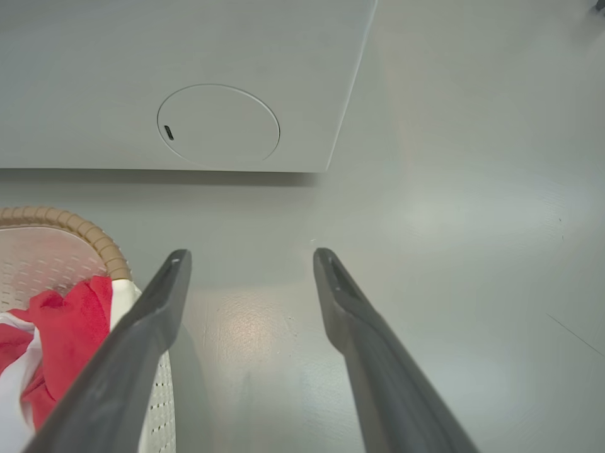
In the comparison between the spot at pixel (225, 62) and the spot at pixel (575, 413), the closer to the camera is the spot at pixel (225, 62).
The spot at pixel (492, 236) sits 38.5 centimetres from the camera.
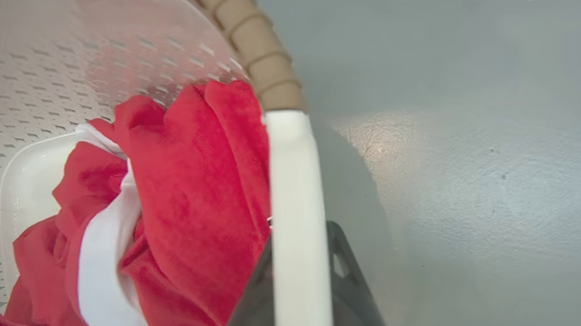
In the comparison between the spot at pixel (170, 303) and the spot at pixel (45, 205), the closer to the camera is the spot at pixel (170, 303).
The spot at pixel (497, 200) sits 19.5 centimetres from the camera.
